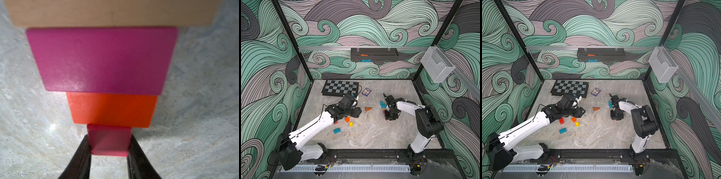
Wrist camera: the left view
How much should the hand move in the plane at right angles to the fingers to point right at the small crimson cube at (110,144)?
0.2 cm right and 1.4 cm up
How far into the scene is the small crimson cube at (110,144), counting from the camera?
Roughly 8.2 cm
